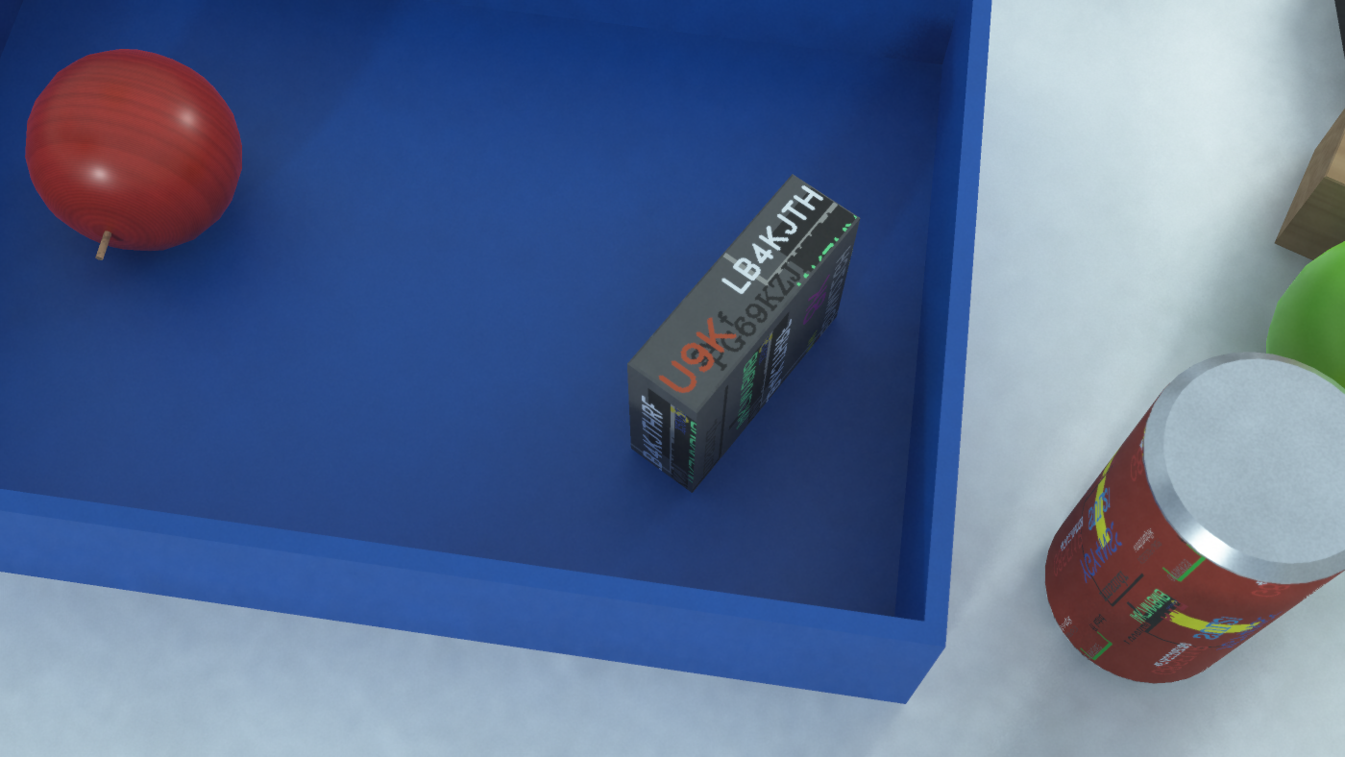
(1) Let me know the depth of the box at (x=740, y=332).
Solution: About 464 mm.
(2) What distance is pixel (x=244, y=516) from the camera at?
Solution: Approximately 514 mm.
(3) Depth of the can at (x=1205, y=520) from the viewer?
Solution: The can at (x=1205, y=520) sits about 390 mm away.
(4) how far between the box at (x=740, y=332) and pixel (x=635, y=92)
Solution: Around 161 mm.
(5) From where this photo was taken, how far away is pixel (x=879, y=612)?
Solution: The depth is 502 mm.
(6) Range to pixel (x=635, y=92)?
Solution: That's 587 mm.
